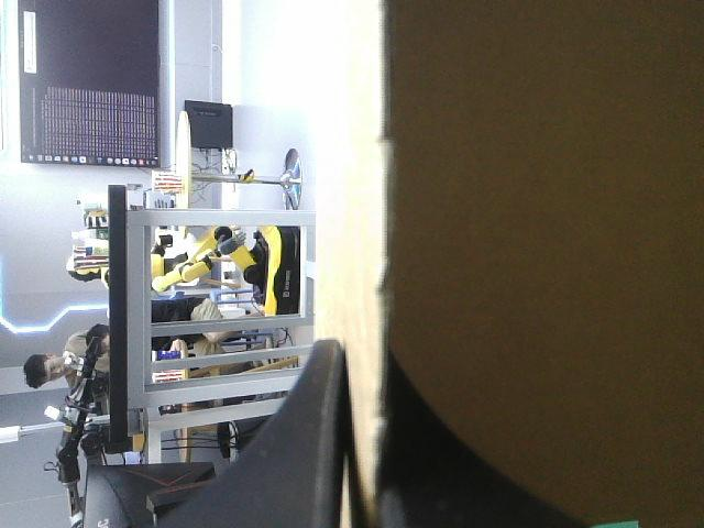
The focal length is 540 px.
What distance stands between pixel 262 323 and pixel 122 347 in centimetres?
145.7

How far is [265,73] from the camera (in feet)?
12.551

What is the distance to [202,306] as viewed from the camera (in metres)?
3.612

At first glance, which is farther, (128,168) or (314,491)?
(128,168)

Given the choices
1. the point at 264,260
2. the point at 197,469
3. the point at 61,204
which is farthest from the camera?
the point at 61,204

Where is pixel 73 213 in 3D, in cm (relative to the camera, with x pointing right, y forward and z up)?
(-230.8, 460.9, 18.9)

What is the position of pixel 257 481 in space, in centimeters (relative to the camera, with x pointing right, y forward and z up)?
(-1.1, 6.8, -3.1)

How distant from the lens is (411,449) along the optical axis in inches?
2.96

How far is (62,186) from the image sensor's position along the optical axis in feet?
15.127

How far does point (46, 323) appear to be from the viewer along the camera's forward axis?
177.63 inches

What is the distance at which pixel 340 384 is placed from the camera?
0.323ft

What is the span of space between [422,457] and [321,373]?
1.17 inches

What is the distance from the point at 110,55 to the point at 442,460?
5.340 meters

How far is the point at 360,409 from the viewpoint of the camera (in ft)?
0.328

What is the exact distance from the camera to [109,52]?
473.1 cm

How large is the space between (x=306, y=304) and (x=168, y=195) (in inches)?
50.42

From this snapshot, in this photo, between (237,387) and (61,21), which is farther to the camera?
(61,21)

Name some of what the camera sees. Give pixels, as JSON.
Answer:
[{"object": "board", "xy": [539, 242]}]
